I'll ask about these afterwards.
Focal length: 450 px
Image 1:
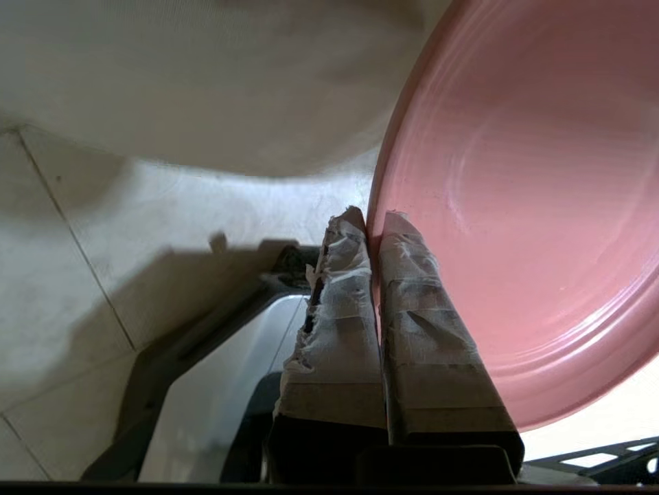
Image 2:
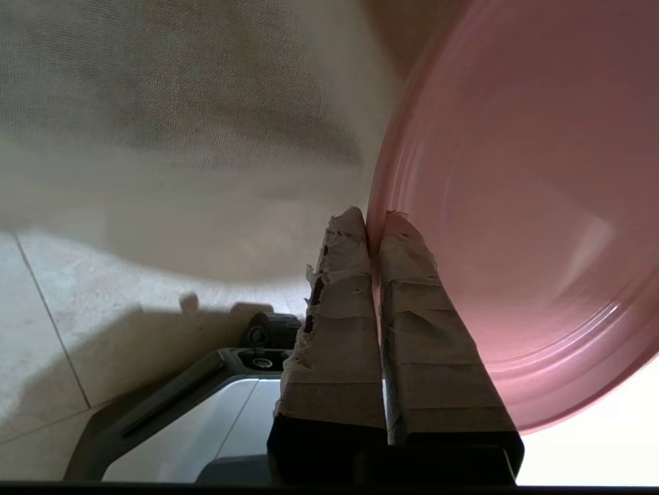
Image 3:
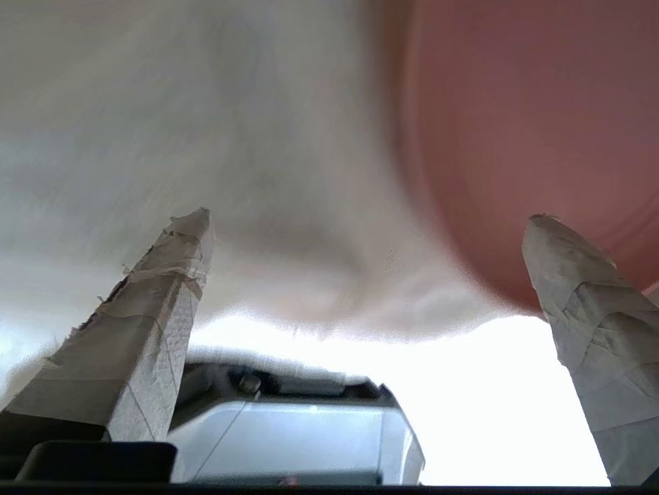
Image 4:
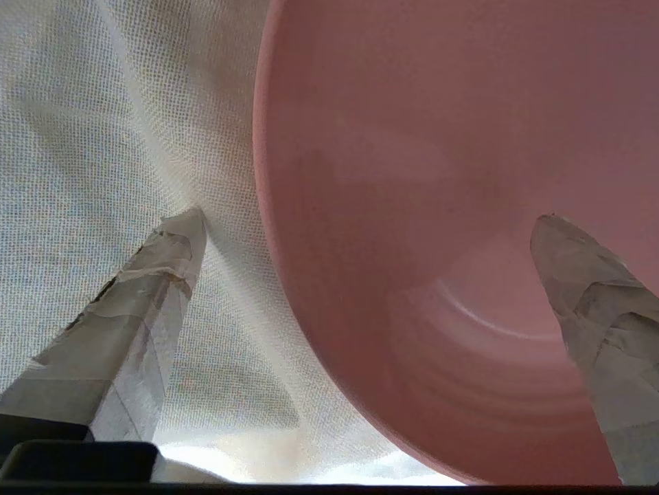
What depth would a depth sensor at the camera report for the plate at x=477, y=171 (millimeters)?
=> 140 mm
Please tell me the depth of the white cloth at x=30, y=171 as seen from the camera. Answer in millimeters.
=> 118 mm
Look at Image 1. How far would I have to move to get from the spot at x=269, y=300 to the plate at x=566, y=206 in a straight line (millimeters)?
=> 341 mm
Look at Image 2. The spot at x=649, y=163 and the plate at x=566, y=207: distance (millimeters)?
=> 44 mm
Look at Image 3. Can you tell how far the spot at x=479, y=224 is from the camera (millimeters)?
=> 173 mm
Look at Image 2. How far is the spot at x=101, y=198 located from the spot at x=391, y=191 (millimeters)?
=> 123 mm
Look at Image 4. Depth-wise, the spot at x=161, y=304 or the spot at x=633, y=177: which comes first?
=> the spot at x=161, y=304
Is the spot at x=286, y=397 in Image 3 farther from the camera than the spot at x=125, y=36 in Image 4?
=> yes
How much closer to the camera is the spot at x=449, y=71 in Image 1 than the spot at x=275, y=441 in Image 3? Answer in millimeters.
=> 358 mm
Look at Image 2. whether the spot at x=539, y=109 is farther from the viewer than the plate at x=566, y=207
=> no
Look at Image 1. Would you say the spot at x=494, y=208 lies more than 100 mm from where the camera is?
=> yes
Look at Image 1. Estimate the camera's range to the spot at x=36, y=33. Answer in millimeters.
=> 166 mm
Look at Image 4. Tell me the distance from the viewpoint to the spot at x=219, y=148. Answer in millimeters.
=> 120 mm
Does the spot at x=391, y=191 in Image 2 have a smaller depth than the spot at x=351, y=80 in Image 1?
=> yes
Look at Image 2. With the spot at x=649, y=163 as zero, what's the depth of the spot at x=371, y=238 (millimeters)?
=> -59 mm
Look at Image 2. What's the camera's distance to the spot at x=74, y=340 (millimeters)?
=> 610 mm
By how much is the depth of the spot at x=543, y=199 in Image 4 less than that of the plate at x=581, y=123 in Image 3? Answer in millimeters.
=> 42 mm
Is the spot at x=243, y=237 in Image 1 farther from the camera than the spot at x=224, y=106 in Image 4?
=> yes
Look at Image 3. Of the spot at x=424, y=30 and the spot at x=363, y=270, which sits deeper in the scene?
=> the spot at x=363, y=270
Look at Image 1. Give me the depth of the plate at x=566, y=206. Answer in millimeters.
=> 184 mm
